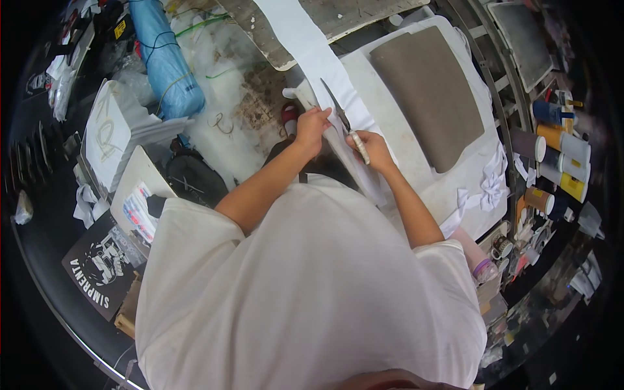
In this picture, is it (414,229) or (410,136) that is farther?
(410,136)

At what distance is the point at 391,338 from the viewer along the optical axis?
151 mm

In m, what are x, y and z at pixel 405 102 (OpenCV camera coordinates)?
(0.233, -0.222, 0.436)

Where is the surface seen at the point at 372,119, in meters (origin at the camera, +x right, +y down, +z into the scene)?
(0.153, -0.183, 0.477)

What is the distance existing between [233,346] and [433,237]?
0.419m

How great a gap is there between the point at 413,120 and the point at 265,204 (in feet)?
1.390

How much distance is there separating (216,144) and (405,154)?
1.200m

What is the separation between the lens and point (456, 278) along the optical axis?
0.871 feet

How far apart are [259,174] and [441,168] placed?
0.490 m

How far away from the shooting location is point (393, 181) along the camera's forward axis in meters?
0.419

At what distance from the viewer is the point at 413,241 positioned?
0.400 m

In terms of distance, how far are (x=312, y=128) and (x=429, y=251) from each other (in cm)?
34.5

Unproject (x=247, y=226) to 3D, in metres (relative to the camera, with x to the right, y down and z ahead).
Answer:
(-0.117, 0.064, 0.340)

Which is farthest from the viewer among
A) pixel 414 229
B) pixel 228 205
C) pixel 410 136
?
pixel 410 136

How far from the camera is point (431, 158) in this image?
0.501 meters

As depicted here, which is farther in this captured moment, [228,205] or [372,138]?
[372,138]

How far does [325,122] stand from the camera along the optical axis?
489 mm

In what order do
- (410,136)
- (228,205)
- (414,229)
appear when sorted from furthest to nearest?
(410,136) > (414,229) > (228,205)

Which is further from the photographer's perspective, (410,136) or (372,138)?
(410,136)

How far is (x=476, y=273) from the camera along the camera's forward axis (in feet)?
1.414

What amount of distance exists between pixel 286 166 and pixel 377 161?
0.198m

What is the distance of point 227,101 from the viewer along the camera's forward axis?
1.162m

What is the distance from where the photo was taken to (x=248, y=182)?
0.364 meters
